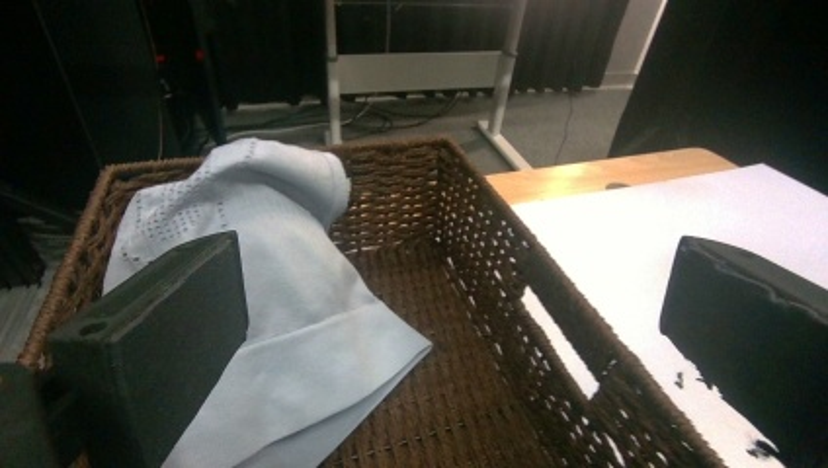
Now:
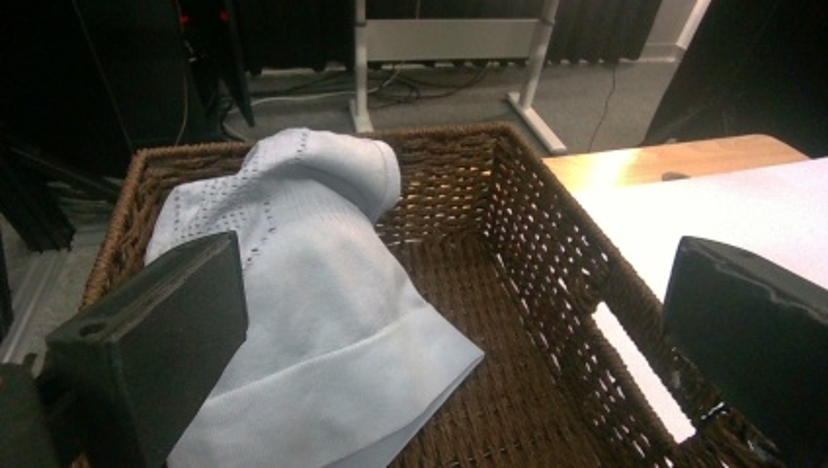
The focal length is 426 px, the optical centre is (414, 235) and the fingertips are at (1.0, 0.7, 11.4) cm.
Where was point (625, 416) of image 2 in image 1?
[552, 386]
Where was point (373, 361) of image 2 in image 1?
[321, 345]
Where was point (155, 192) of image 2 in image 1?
[121, 203]
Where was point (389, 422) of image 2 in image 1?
[337, 400]
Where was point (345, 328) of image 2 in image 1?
[293, 314]
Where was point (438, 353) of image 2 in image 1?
[387, 343]
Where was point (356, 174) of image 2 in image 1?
[303, 179]
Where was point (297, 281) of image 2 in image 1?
[248, 271]
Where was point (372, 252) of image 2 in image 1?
[320, 249]
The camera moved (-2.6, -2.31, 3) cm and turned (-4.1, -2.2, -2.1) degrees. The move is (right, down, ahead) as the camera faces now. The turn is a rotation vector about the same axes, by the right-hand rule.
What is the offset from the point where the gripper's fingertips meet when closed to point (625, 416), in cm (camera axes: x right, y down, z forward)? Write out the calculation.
Match in image 1: (552, 386)
Lens distortion: small
Without the rotation = (552, 386) rotated by (4.1, 2.2, 2.1) degrees = (562, 359)
Disparity in x = 562 - 625 = -63 px
Pixels from centre = 562 - 414 = 148 px
Depth = (focal length * move right - pixels from centre * move ahead) / disparity = (426 * (-2.6) - 148 * 3) / (-63) = (-1107.6 - 444) / (-63) = -1551.6 / (-63) = 24.6 cm
Right of the camera: about 12.4 cm
Down from the camera: about 10.6 cm
From the fingertips = (right, down, depth) - fingertips = (12.4, 10.6, 24.6) - (1.0, 0.7, 11.4) = (11.4, 9.9, 13.2) cm
Between the fingers? no
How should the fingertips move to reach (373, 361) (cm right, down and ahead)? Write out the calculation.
Match in image 1: (321, 345)
Lens distortion: small
Without the rotation = (321, 345) rotated by (4.1, 2.2, 2.1) degrees = (336, 309)
Disparity in y = 309 - 361 = -52 px
Pixels from centre = 309 - 235 = 74 px
Depth = (focal length * move down - pixels from centre * move ahead) / disparity = (426 * (-2.31) - 74 * 3) / (-52) = (-984.06 - 222) / (-52) = -1206.06 / (-52) = 23.2 cm
Right of the camera = (x - centre x) * depth / focal length = (373 - 414) * 23.2 / 426 = -2.2 cm
Down from the camera = (y - centre y) * depth / focal length = (361 - 235) * 23.2 / 426 = 6.9 cm
From the fingertips = (right, down, depth) - fingertips = (-2.2, 6.9, 23.2) - (1.0, 0.7, 11.4) = (-3.2, 6.2, 11.8) cm
Between the fingers? no
